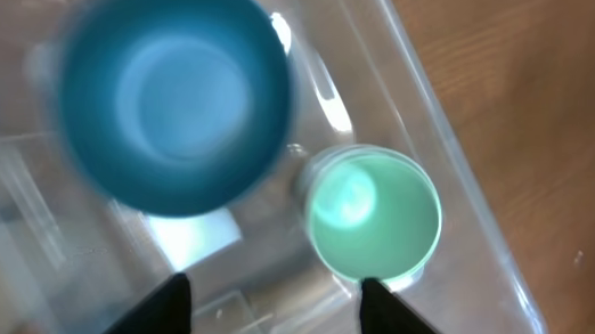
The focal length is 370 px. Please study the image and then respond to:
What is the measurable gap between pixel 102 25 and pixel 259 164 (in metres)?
0.15

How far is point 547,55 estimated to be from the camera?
373mm

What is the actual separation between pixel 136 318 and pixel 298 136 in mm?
291

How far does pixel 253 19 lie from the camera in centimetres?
25.7

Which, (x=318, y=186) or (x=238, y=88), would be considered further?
(x=238, y=88)

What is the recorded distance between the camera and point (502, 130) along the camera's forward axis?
0.37 metres

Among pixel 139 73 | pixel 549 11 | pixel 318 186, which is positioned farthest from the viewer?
pixel 549 11

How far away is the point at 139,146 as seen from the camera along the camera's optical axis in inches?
11.71

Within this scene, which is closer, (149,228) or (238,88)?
(238,88)

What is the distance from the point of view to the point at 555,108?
378 millimetres

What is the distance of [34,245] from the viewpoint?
0.33 meters

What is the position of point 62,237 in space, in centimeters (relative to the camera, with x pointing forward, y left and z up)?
(33.5, 22.1, -6.6)

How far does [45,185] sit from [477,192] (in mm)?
415

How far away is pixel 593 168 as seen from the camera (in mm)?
386

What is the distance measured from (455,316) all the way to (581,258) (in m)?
0.14

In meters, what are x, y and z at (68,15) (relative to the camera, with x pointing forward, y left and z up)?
(0.323, 0.209, 0.139)

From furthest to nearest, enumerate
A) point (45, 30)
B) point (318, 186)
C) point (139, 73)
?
1. point (45, 30)
2. point (139, 73)
3. point (318, 186)

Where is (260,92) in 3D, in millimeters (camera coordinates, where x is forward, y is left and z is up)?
(303, 31, 61)

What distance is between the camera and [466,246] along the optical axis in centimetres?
37.8

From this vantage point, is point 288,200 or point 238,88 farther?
point 288,200

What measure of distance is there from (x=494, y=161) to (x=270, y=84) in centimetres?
23.9

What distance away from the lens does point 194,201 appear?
26.8 cm

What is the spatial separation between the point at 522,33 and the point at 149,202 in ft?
1.24
